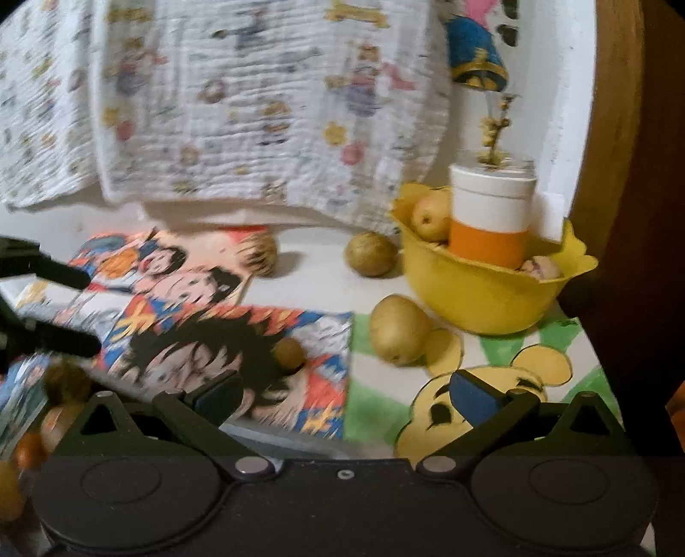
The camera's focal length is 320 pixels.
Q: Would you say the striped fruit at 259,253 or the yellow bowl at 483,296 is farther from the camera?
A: The striped fruit
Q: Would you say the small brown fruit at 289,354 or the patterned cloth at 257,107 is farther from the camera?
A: The patterned cloth
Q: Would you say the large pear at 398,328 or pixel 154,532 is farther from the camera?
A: The large pear at 398,328
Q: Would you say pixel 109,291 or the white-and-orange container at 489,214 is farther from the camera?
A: Pixel 109,291
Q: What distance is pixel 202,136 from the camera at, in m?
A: 0.338 m
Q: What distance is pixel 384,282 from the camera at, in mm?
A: 376 mm
